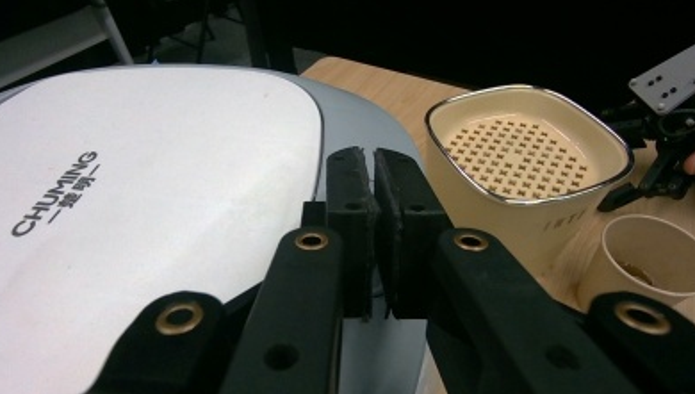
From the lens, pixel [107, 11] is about 67 in away.
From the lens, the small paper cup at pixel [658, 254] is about 13 in away.
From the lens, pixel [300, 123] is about 6 in away.
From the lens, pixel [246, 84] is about 6 in away.
